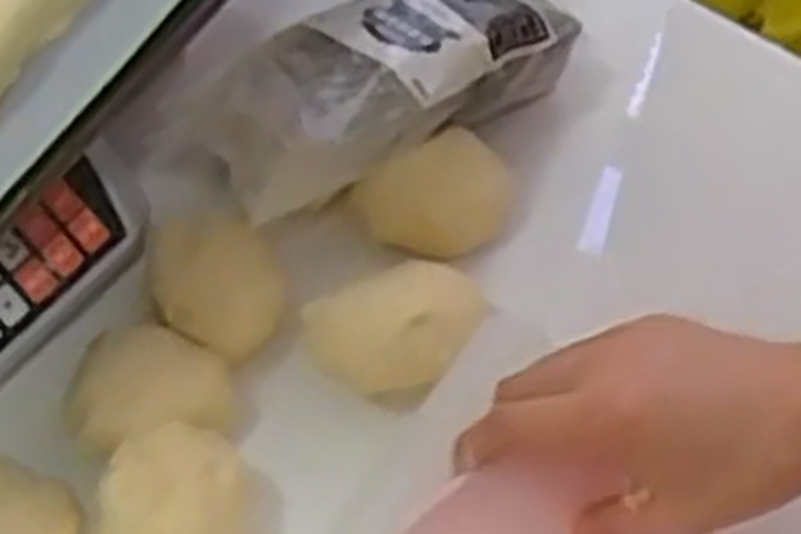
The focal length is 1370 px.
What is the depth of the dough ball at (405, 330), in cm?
58.4
